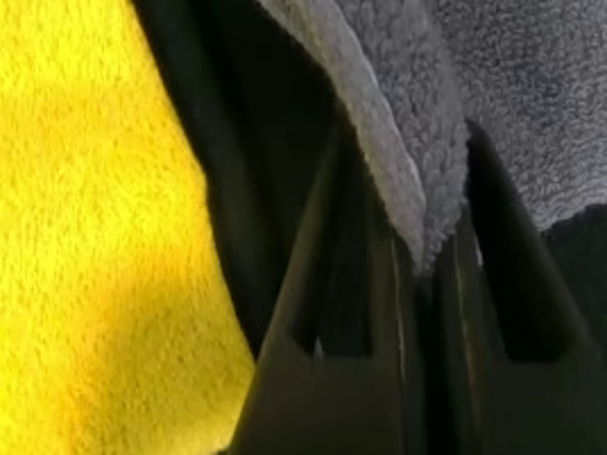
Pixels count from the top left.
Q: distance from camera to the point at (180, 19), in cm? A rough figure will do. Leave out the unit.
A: 10
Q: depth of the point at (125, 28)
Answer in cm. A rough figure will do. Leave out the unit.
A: 10
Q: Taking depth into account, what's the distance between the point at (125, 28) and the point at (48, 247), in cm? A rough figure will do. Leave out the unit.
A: 3
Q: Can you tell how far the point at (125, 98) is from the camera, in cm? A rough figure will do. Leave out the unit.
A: 10
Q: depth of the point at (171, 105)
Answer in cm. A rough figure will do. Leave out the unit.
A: 10
